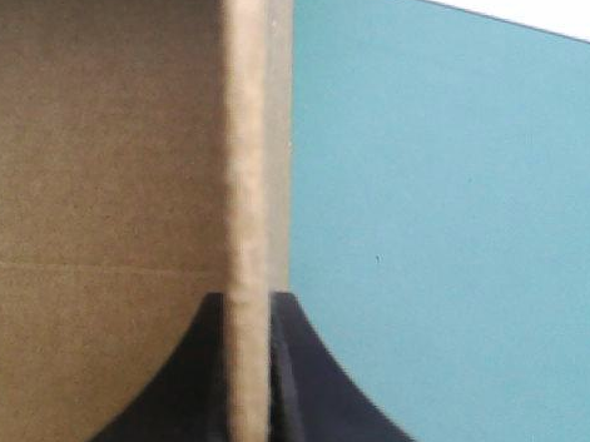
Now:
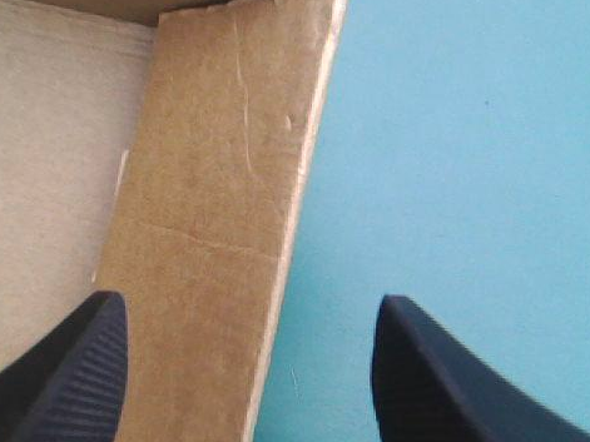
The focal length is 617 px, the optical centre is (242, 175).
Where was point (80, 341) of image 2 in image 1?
on the gripper
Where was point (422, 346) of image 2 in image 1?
on the gripper
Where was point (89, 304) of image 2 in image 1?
on the gripper
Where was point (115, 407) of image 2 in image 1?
on the gripper
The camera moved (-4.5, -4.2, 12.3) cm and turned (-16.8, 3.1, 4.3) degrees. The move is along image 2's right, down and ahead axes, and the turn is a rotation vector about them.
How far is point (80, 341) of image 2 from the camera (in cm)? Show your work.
Match in image 1: it moves with the camera, so can't triangulate
Estimated depth ≈ 9.6 cm
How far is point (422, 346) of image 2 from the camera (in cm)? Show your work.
Match in image 1: it moves with the camera, so can't triangulate
Estimated depth ≈ 9.7 cm
